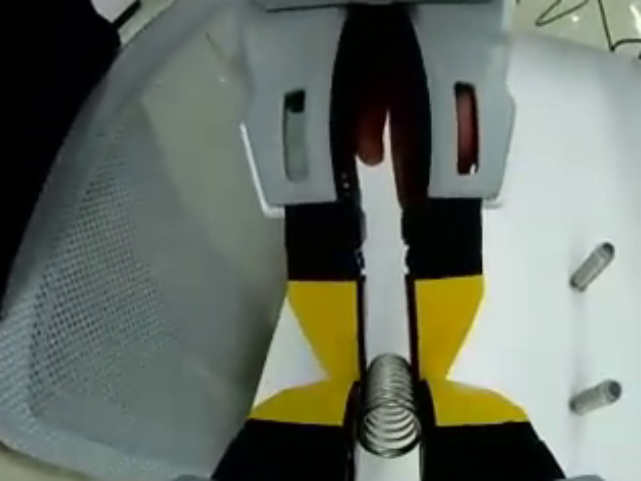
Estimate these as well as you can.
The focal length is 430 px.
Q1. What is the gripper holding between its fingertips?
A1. A coiled metal spring

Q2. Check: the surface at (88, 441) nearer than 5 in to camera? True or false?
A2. false

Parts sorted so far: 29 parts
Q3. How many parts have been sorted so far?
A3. 29 parts

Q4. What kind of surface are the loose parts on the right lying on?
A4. They are lying on a plain white surface.

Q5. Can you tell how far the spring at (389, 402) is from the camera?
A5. The spring at (389, 402) lies at roughly 4.5 in from the camera.

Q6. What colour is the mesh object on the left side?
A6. Grey

